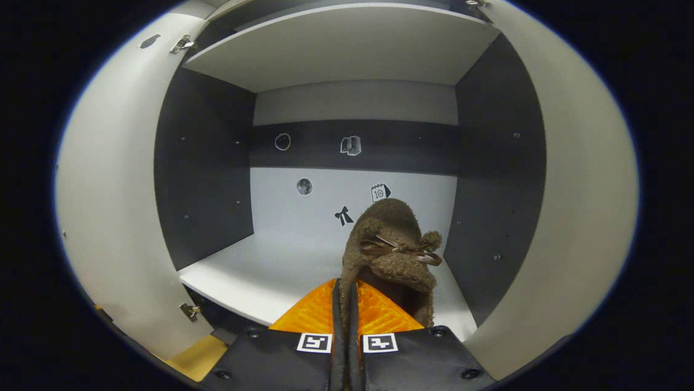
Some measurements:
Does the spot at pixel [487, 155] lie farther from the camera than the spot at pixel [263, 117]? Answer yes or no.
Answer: No.
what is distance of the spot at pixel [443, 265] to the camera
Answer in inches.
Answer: 13.9 inches.
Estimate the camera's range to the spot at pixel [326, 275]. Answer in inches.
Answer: 13.0 inches.
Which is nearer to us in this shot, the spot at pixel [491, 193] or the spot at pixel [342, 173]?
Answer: The spot at pixel [491, 193].
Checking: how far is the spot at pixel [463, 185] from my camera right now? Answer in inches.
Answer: 12.7 inches.
